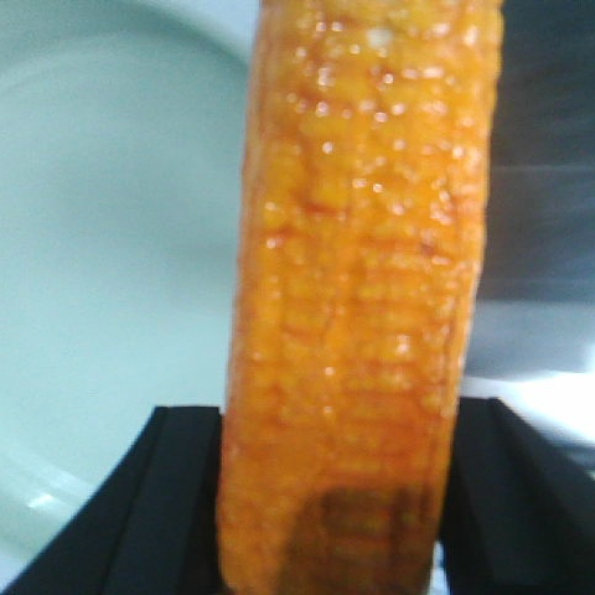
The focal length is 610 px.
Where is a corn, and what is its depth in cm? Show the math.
Position in the image: (360, 310)
Opposite edges: (239, 287), (472, 306)
Size in the image = √((472 − 239)² + (306 − 287)²) = 234 px
Physical size ≈ 3.3 cm
Distance = focal length × physical size / size in the image = 610 × 3.3 / 234 = 8.6 cm
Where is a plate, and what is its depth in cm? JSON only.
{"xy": [68, 222], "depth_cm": 21.4}
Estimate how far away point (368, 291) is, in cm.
8.0
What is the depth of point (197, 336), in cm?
21.0
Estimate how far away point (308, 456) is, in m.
0.083
